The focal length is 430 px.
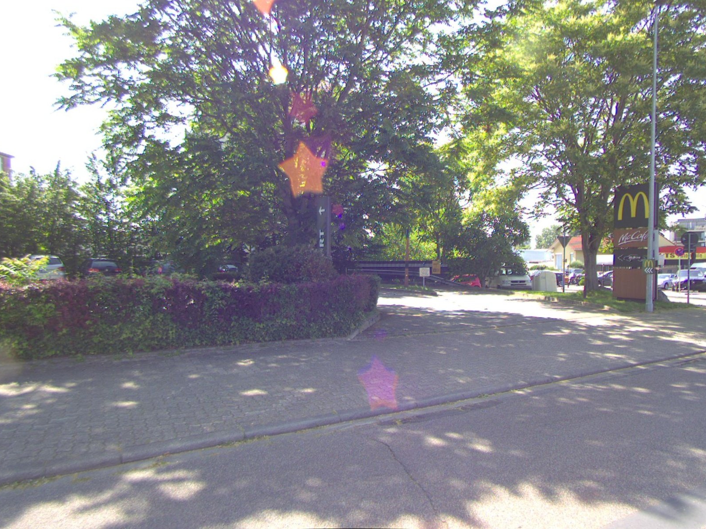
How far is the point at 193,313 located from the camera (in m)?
7.34

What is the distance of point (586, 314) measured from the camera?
13072 millimetres

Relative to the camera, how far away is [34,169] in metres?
26.4

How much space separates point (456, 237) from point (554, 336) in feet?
56.8

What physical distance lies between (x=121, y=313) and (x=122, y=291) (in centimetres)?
32

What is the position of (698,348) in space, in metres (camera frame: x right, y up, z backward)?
(7.11, -1.66, -8.83)

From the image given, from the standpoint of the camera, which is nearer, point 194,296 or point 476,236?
point 194,296

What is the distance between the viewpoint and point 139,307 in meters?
6.59

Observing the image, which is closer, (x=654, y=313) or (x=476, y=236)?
(x=654, y=313)

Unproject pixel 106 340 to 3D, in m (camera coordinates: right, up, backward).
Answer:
(-3.65, -1.08, -6.46)

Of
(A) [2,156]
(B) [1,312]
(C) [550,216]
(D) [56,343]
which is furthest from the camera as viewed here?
(A) [2,156]

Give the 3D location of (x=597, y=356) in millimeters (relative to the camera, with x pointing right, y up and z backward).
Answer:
(4233, -1543, -7469)

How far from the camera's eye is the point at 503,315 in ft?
39.4

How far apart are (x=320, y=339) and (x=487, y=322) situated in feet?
16.0

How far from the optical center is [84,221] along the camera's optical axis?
2612 cm

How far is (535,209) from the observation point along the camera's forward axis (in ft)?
60.6

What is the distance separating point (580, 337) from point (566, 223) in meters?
10.3

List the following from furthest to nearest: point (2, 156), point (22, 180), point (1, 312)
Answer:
point (2, 156), point (22, 180), point (1, 312)

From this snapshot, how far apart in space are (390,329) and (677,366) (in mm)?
5007

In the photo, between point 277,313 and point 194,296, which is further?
point 277,313

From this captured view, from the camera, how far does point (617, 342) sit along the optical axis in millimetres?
8917

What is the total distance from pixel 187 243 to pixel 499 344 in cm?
853

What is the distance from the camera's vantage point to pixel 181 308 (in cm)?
708
